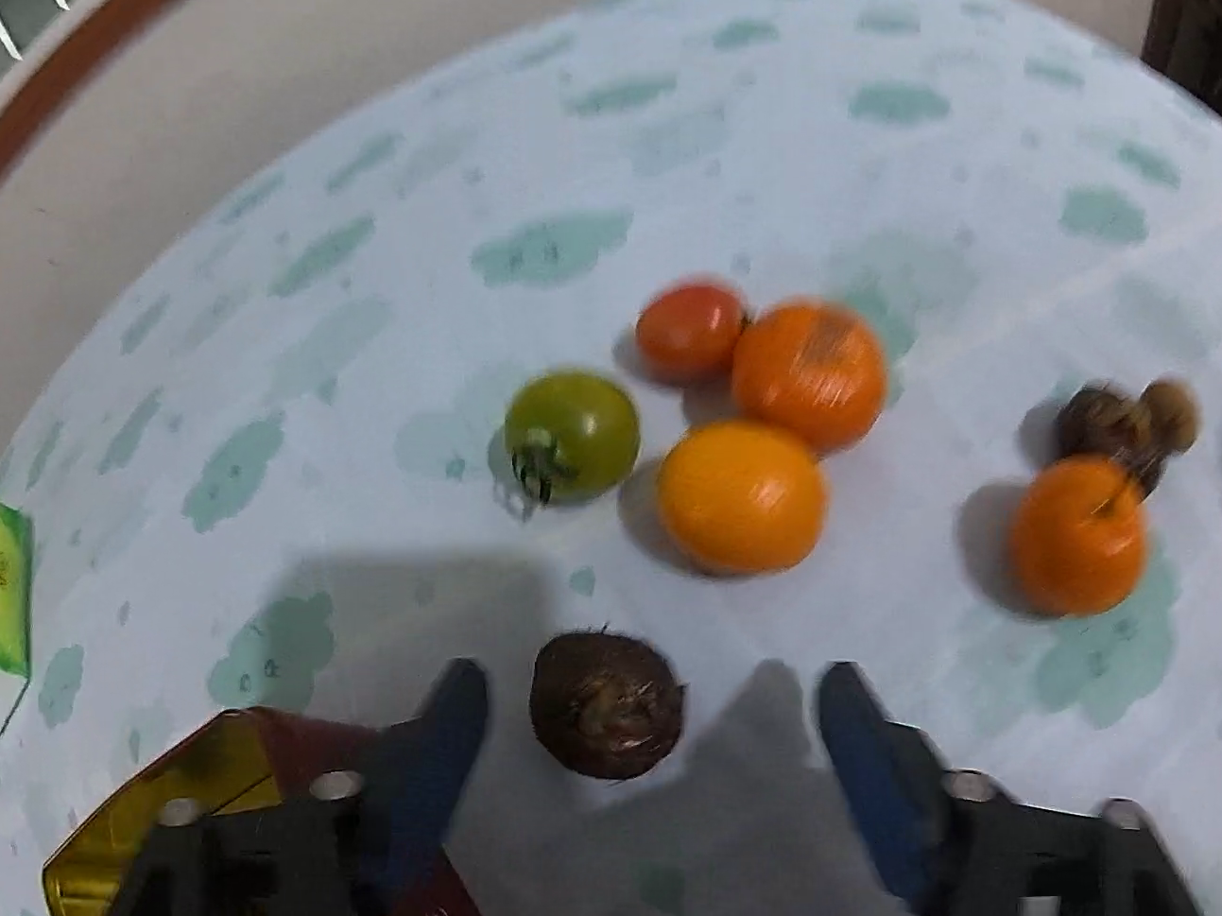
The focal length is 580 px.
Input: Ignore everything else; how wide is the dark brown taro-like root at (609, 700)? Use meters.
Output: 0.035
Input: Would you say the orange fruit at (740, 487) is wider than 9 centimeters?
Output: No.
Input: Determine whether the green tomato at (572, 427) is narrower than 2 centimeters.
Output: No.
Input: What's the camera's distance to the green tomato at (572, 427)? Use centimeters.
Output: 14.2
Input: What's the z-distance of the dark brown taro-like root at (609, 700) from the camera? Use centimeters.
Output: 12.1
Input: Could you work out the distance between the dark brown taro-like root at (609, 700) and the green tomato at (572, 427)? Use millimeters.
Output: 66
